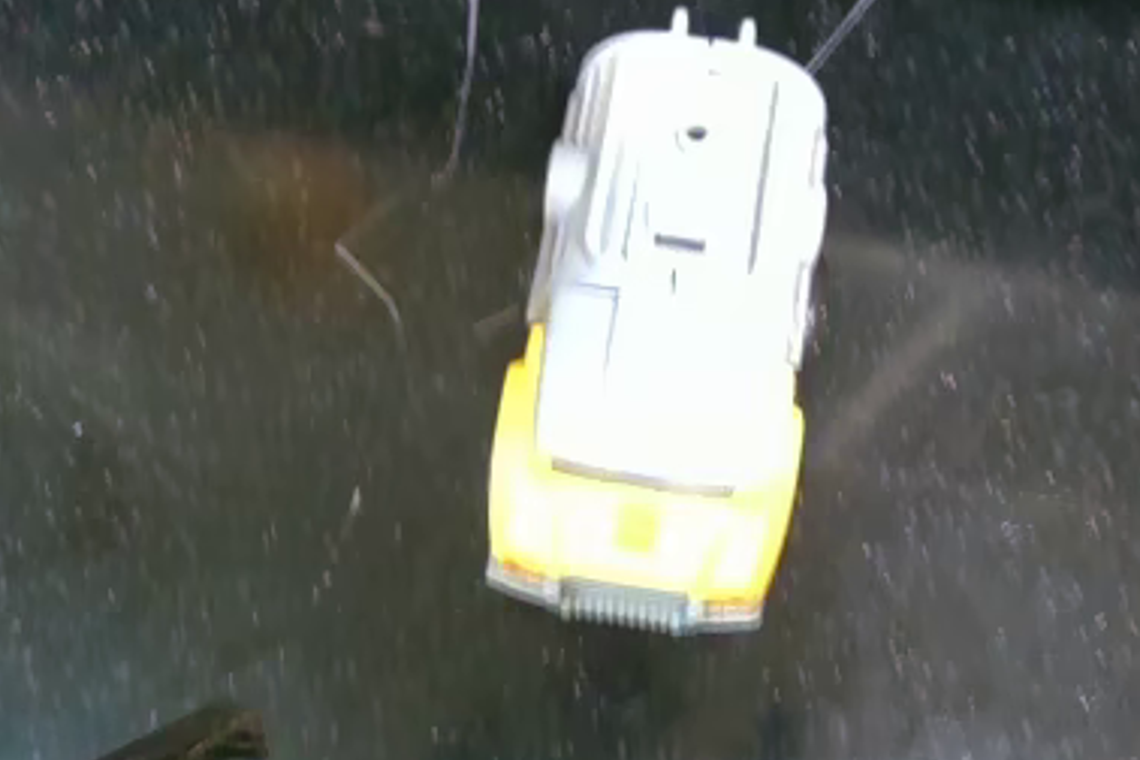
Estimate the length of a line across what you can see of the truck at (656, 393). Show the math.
Actual size ≈ 10.6 cm
Edge pixels: (620, 622), (713, 38)
Size in pixels = √((713 - 620)² + (622 - 38)²) = 591 px
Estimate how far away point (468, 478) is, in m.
0.22
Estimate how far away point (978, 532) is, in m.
0.23
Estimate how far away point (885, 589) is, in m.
0.22
